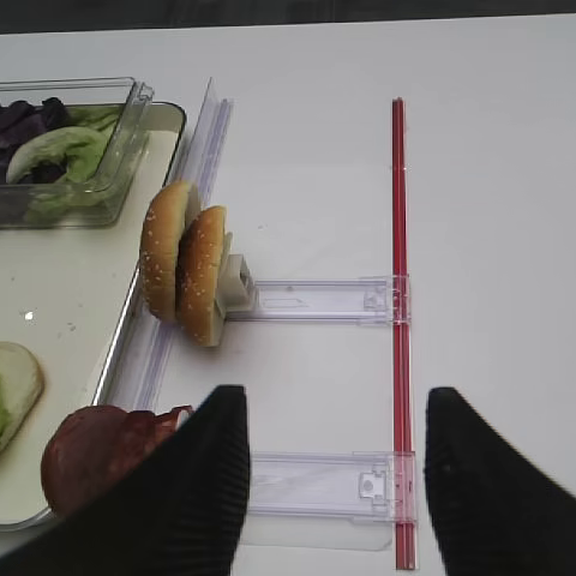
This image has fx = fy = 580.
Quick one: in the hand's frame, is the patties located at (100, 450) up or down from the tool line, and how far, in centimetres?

It's 12.2 centimetres down.

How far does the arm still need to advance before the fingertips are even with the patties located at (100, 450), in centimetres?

14.8 centimetres or so.

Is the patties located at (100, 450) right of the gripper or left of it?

My answer: left.

